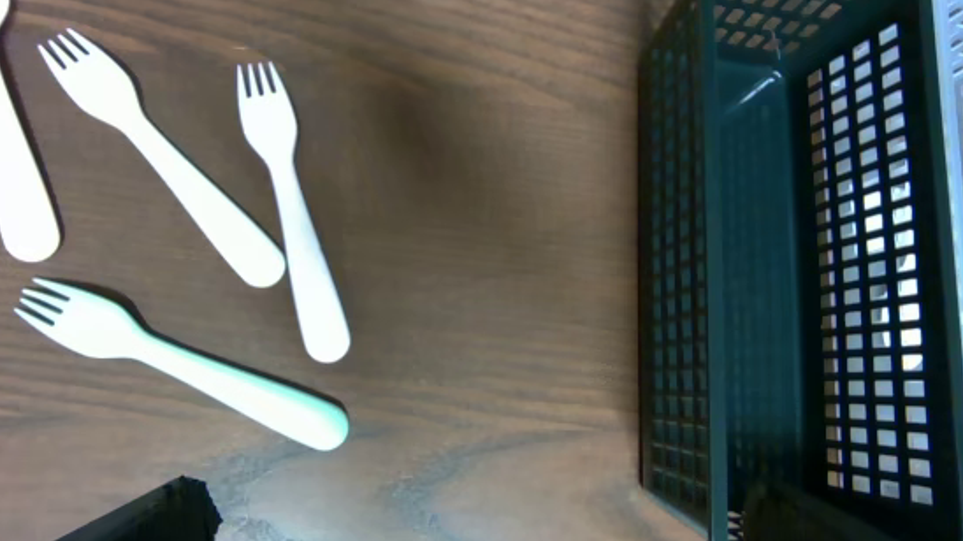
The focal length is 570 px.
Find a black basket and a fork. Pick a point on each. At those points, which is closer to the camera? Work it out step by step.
Black basket: at (803, 389), depth ≈ 32.6 cm
Fork: at (79, 318), depth ≈ 25.4 cm
Comparison: 25.4 < 32.6
Closer: fork
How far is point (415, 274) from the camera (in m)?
0.295
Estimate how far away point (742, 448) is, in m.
0.316
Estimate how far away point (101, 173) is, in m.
0.270
